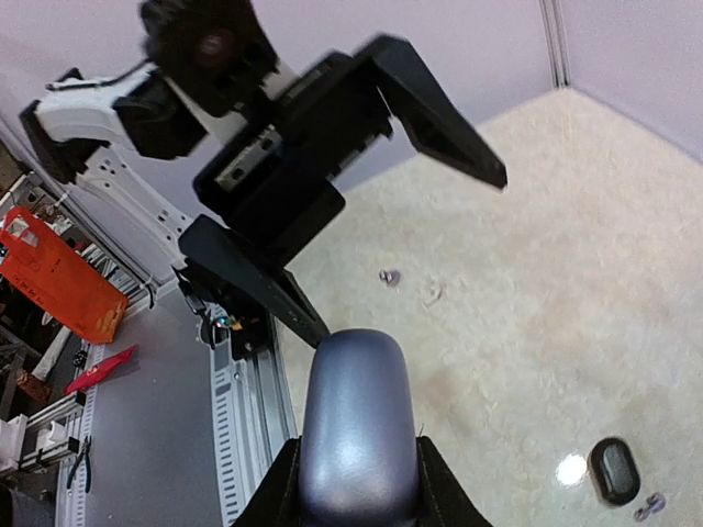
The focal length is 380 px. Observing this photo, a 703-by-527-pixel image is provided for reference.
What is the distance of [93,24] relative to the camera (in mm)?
413

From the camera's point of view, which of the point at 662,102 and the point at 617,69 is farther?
the point at 617,69

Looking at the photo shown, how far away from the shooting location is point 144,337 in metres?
0.667

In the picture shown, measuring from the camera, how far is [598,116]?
21.67 inches

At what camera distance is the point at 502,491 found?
287 millimetres

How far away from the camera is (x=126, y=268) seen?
706 millimetres

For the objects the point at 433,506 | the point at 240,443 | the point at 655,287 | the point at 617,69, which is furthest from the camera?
the point at 617,69

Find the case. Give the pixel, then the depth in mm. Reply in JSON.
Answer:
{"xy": [357, 428], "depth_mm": 69}

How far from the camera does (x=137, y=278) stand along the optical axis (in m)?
0.728

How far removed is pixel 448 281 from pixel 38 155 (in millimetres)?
556

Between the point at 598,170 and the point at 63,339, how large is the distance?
3.696 meters

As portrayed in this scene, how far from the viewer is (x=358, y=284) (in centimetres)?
53.0

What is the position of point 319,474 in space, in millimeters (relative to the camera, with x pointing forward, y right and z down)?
(64, -7, 41)

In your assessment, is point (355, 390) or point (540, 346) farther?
point (540, 346)

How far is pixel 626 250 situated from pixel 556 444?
10.01 inches

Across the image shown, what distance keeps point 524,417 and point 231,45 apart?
0.380 meters

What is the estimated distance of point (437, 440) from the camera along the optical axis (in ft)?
1.140

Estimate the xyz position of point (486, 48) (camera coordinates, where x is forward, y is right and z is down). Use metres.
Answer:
(0.616, 0.258, -0.414)
